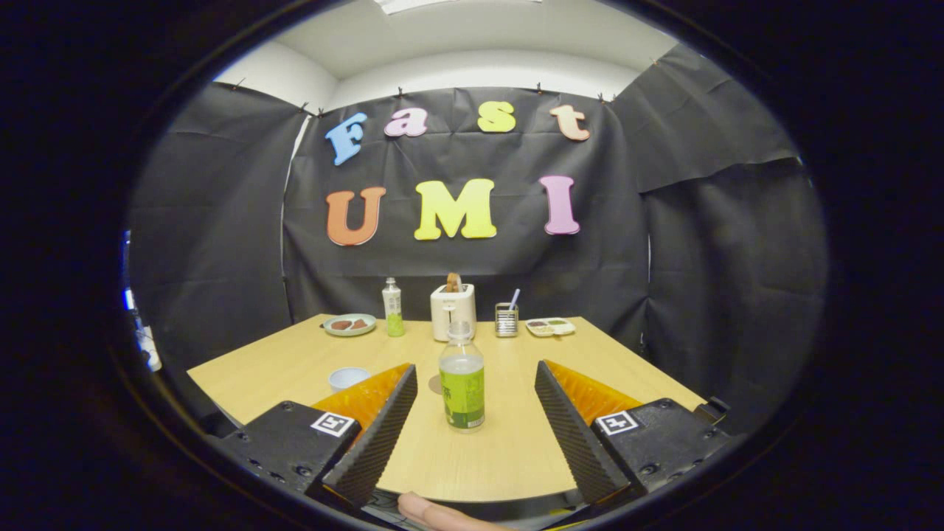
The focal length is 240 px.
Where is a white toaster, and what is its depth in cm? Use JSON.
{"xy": [450, 304], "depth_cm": 67.3}
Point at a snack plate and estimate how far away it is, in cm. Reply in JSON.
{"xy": [352, 318], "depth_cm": 83.7}
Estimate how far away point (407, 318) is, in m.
0.97
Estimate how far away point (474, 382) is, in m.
0.27
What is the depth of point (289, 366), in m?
0.40
